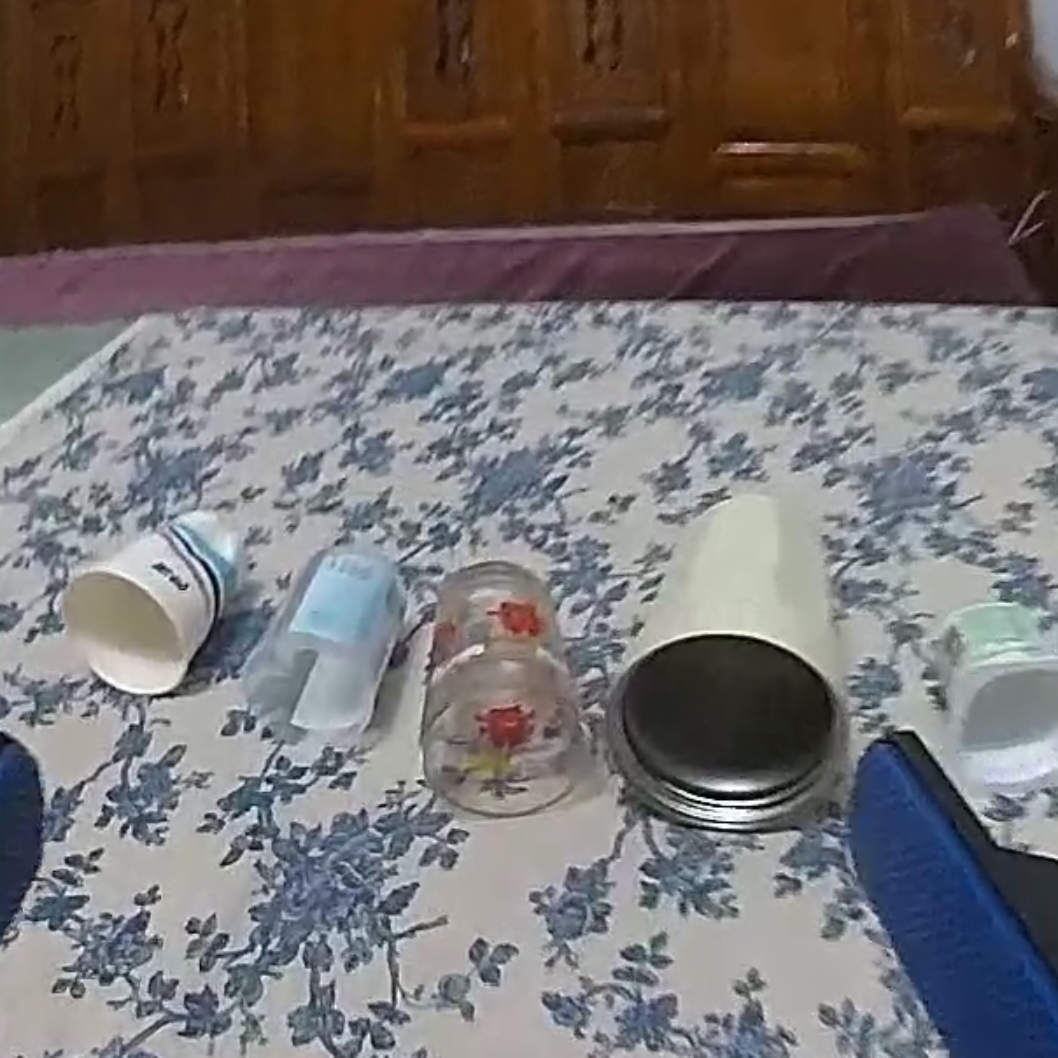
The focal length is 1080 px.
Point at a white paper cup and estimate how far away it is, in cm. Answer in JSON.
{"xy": [146, 606], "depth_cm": 49.0}
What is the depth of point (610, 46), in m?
1.425
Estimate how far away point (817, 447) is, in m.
0.632
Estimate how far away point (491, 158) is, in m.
1.517
